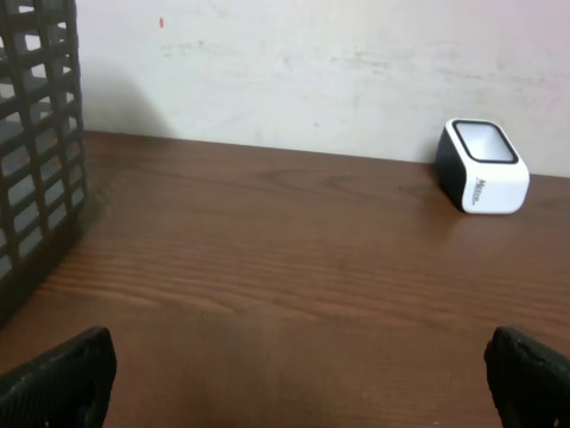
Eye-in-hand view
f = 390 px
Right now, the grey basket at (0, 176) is 24.4 centimetres from the gripper tips.
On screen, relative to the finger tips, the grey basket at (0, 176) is higher.
